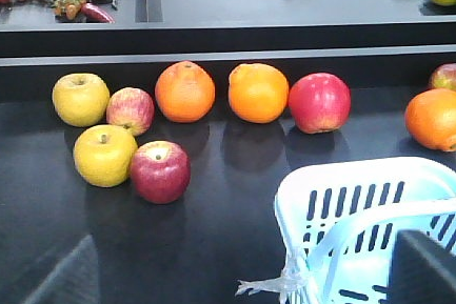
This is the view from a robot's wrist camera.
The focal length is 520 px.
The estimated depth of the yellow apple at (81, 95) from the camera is 74.8 cm.
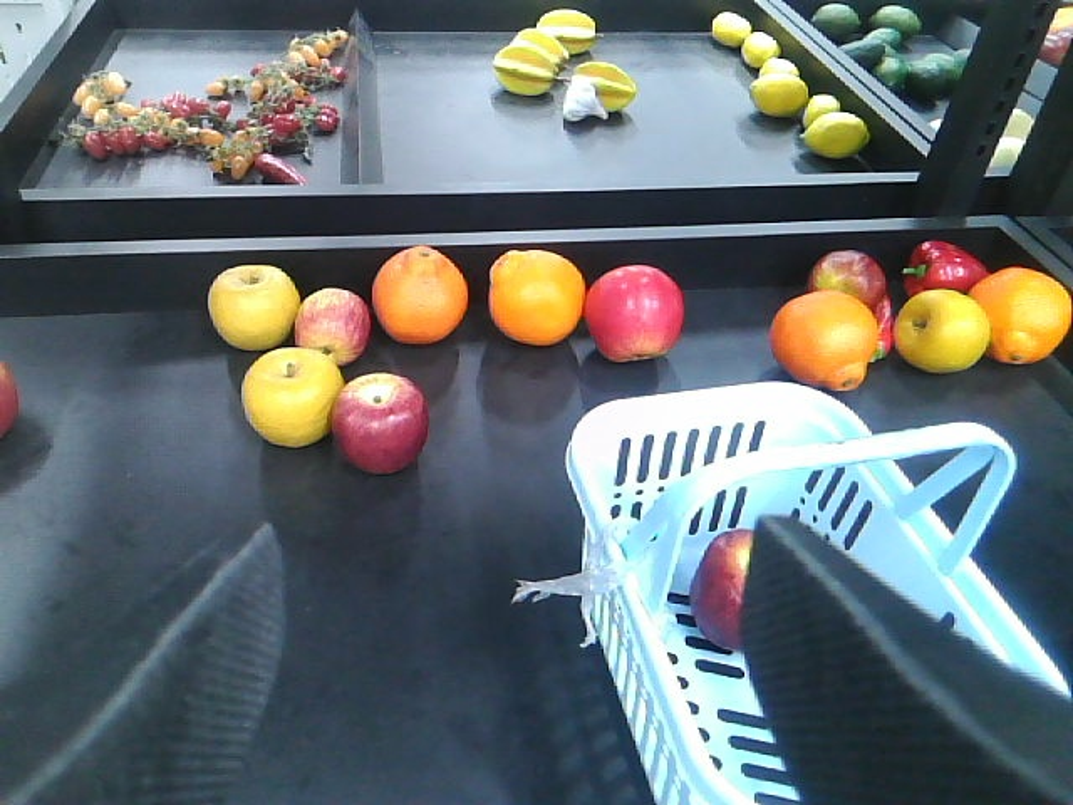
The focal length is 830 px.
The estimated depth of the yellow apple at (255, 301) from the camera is 74.3 cm.
